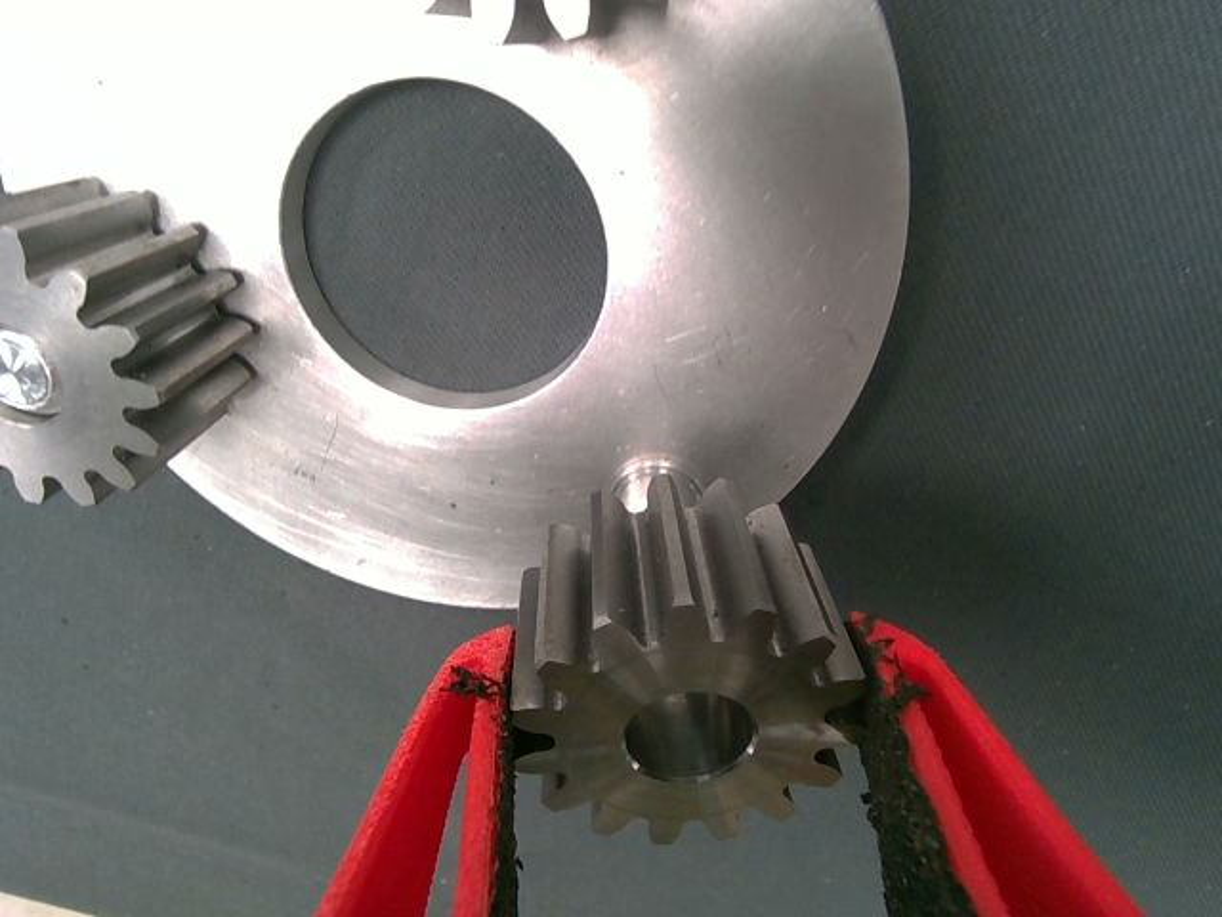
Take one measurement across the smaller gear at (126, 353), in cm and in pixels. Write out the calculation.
Physical size ≈ 4.2 cm
Opposite edges: (126, 193), (126, 488)
Size in the image = 488 - 193 = 295 px
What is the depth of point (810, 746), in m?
0.087
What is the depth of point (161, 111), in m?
0.103
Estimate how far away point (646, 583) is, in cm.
8.4
